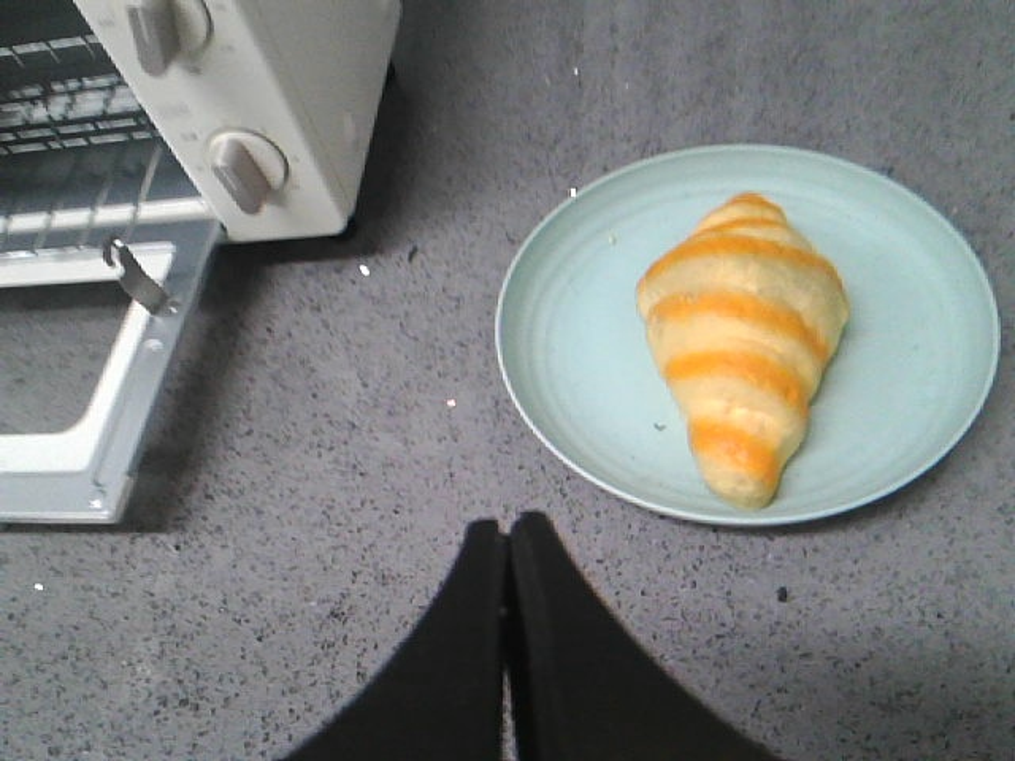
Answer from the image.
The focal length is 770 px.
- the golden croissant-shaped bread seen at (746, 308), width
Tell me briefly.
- About 7.9 cm.
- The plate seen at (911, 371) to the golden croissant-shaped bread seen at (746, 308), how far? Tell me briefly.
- Around 7.9 cm, point to point.
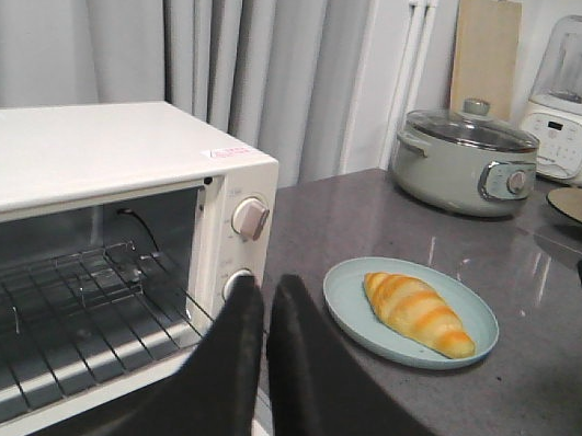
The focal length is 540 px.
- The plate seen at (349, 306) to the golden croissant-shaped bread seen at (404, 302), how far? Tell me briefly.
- Around 6.5 cm, point to point.
